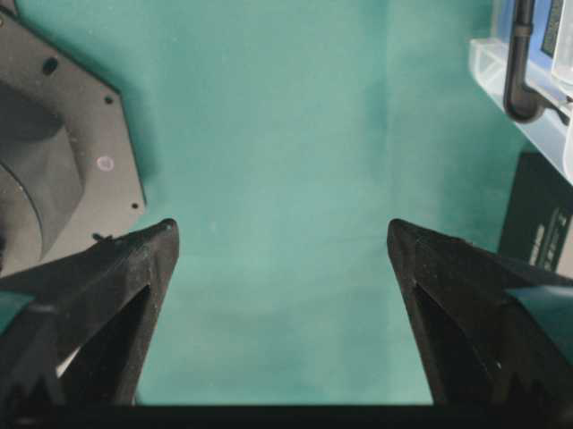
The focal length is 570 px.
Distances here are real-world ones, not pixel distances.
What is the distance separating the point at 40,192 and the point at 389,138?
0.791ft

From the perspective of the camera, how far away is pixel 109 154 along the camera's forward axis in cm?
39.3

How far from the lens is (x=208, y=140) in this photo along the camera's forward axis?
40.7 centimetres

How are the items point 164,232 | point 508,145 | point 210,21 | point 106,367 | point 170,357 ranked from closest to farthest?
point 106,367 → point 164,232 → point 210,21 → point 508,145 → point 170,357

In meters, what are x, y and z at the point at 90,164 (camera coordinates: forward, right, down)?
(0.397, -0.130, -0.032)

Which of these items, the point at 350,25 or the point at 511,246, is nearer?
the point at 350,25

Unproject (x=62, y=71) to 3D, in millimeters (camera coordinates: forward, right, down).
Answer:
(363, -138, -89)

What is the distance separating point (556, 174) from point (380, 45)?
146mm

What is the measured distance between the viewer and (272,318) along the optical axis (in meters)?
0.489

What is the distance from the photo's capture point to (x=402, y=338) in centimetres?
50.6

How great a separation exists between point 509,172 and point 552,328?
14.45 inches

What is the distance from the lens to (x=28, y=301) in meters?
0.100

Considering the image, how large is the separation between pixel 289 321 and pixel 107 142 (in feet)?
0.709

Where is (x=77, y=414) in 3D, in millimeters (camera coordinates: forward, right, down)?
(90, -32, 32)

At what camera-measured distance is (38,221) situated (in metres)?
0.358

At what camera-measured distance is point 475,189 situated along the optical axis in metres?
0.435

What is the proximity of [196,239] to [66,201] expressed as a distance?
0.330 ft

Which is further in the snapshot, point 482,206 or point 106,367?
point 482,206

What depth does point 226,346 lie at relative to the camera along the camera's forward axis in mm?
503

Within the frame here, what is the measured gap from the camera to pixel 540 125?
11.94 inches

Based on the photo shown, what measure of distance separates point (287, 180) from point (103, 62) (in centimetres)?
15.2

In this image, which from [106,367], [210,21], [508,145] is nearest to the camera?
[106,367]

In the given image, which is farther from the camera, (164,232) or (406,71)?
(406,71)
